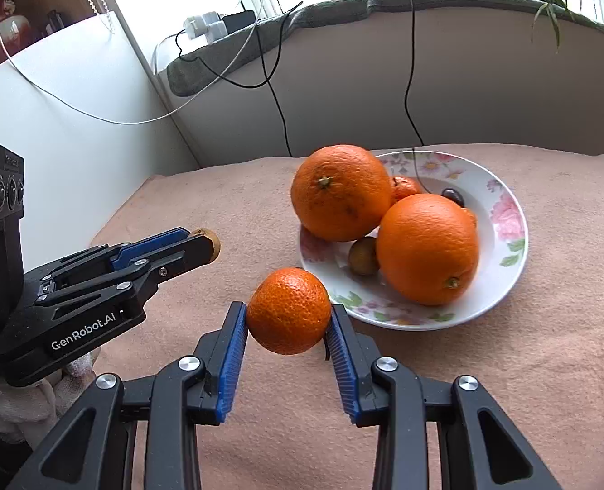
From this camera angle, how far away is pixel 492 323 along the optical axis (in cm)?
14.9

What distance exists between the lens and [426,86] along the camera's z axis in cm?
34.9

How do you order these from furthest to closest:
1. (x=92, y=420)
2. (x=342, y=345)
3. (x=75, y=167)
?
(x=75, y=167)
(x=342, y=345)
(x=92, y=420)

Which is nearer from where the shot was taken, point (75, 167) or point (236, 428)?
point (236, 428)

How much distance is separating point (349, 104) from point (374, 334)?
1.231ft

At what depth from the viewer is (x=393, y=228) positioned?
154 mm

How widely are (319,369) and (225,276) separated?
0.131 meters

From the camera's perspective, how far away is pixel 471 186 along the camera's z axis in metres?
0.206

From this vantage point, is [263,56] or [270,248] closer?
[270,248]

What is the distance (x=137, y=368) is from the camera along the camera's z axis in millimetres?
202

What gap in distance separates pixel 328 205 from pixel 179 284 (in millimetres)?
180

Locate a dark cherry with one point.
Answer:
(453, 196)

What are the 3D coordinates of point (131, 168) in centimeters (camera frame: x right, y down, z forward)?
(-33.5, -15.3, 46.3)

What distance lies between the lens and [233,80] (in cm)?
43.2

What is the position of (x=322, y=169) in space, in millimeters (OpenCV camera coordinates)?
(14, -51, 184)

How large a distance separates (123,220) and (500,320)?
528 millimetres

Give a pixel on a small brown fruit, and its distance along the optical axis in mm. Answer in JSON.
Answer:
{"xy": [362, 256], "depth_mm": 192}

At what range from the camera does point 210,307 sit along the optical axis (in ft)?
0.766

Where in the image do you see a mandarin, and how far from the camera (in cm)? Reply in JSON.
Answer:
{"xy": [289, 310], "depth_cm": 10.1}

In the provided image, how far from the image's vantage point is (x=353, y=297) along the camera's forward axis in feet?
0.570
